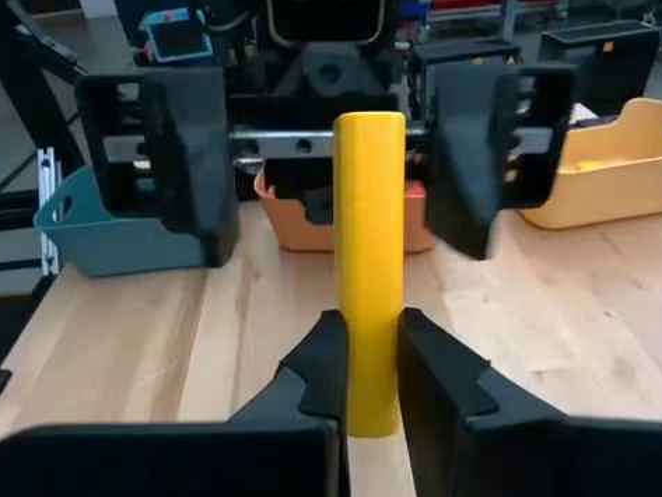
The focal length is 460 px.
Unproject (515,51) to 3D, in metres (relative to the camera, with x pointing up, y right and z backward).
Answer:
(0.894, 0.836, -2.059)

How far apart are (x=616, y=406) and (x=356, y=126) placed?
331 millimetres

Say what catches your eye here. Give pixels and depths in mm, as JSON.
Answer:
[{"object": "yellow block", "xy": [368, 207], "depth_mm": 100}]

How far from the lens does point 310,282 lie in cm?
46.2

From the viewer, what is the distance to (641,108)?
21.16 inches

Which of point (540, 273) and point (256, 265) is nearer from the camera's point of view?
point (540, 273)

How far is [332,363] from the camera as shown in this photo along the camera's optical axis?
0.252ft

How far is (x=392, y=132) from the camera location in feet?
0.327

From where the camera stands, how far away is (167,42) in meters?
2.228

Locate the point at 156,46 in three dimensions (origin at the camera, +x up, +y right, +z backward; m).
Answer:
(1.001, -0.870, -2.236)

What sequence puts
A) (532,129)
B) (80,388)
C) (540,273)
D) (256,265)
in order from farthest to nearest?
(256,265), (540,273), (80,388), (532,129)

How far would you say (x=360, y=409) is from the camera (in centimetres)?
10.2

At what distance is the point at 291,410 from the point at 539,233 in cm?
48.5

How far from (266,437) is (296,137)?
14.7 cm

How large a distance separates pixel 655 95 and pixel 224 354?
3176 mm

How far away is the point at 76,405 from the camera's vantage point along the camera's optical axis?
370 mm

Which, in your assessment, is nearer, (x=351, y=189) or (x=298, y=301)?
(x=351, y=189)

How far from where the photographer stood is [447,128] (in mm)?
142
